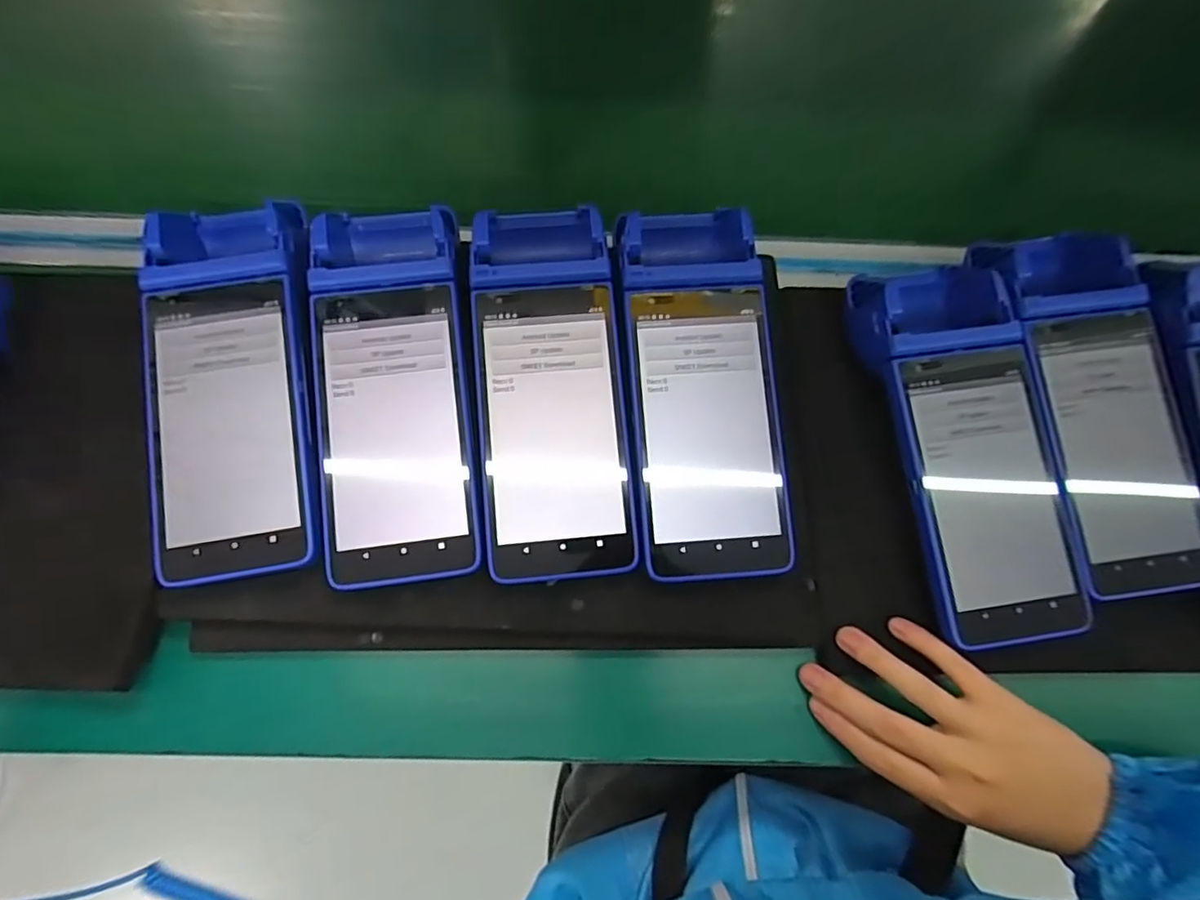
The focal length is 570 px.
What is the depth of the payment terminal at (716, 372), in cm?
32.8
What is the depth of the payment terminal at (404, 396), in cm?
31.7
